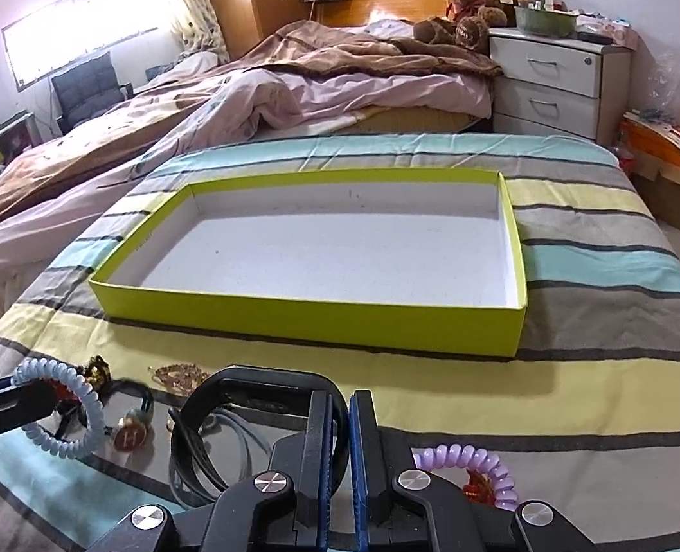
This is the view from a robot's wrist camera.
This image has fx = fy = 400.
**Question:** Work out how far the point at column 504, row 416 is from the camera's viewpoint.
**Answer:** 6.3 in

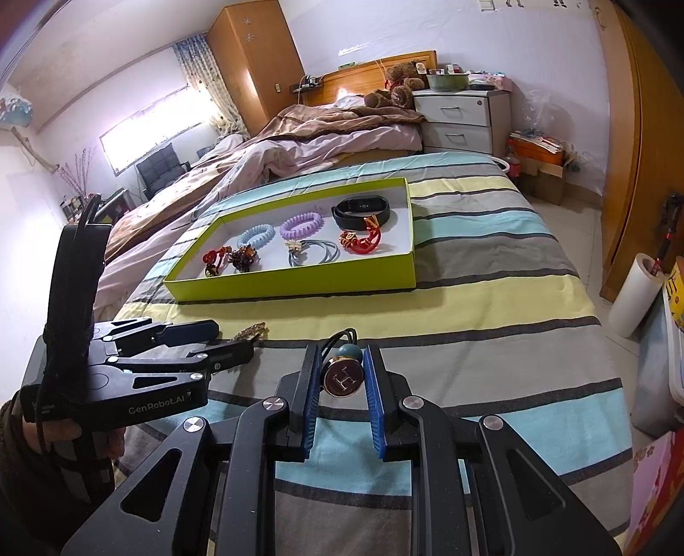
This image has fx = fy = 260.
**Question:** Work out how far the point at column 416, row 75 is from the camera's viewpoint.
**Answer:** 42.3 in

